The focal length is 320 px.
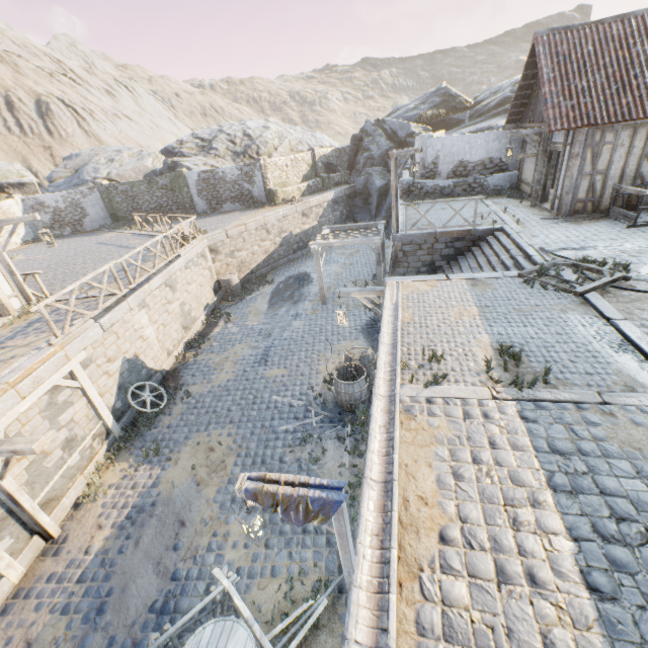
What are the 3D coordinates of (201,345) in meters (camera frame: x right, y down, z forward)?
(-5.30, 0.94, 14.06)

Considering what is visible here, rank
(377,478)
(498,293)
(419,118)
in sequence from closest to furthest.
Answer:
(377,478) < (498,293) < (419,118)

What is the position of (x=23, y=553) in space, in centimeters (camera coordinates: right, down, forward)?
(-632, 483, 682)

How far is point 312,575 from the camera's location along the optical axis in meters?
6.07

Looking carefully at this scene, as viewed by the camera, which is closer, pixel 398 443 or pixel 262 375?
pixel 398 443

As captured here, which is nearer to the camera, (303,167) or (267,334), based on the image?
(267,334)

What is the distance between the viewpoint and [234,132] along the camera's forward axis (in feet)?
106

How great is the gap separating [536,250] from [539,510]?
8387 millimetres

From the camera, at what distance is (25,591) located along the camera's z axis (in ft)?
21.3

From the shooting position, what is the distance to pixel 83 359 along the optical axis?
29.2 ft

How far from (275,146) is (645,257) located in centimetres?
3067

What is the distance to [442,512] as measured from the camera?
3566 mm

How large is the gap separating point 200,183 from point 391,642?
2667 cm

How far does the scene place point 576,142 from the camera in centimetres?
1088

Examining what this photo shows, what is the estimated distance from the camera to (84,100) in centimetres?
5022

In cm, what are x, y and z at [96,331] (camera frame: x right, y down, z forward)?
(-654, 22, 932)

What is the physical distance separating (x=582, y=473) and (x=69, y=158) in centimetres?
3926

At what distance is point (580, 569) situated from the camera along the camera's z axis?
117 inches

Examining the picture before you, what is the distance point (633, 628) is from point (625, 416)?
259 cm

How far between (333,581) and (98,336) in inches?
342

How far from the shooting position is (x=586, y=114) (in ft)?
34.8

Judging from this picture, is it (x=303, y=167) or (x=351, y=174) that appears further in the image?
(x=351, y=174)

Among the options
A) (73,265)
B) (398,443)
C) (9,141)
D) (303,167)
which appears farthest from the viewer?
(9,141)
